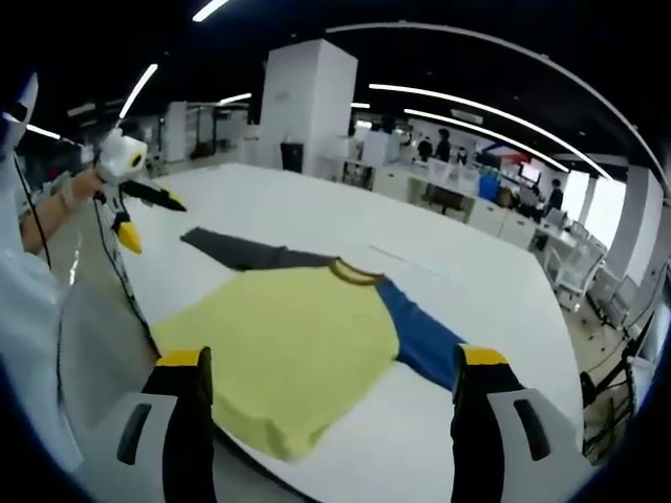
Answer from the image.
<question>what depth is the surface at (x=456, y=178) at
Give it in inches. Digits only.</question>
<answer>81.3</answer>
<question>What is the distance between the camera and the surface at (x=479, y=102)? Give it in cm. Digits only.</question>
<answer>315.5</answer>
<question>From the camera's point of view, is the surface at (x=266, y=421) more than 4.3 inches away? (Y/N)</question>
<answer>Y</answer>
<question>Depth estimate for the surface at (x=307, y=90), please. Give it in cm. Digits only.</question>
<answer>238.9</answer>
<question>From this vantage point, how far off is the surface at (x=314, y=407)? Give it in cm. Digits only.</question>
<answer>23.0</answer>
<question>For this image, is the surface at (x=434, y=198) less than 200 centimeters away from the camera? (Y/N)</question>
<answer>N</answer>
